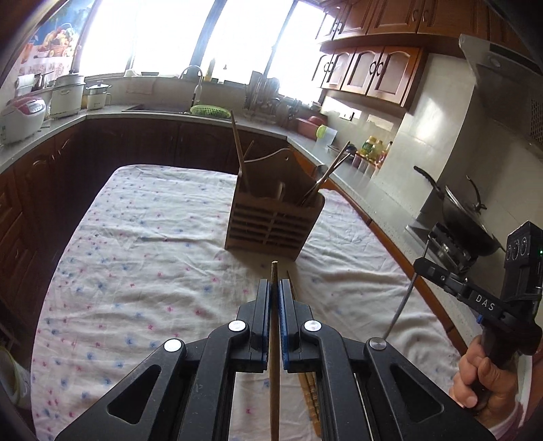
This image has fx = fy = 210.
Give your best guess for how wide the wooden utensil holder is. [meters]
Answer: About 0.144 m across.
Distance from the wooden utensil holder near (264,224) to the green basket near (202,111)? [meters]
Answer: My estimate is 1.212 m.
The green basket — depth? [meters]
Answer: The camera is 1.150 m from the green basket.
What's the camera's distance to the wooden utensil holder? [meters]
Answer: Its depth is about 0.349 m.
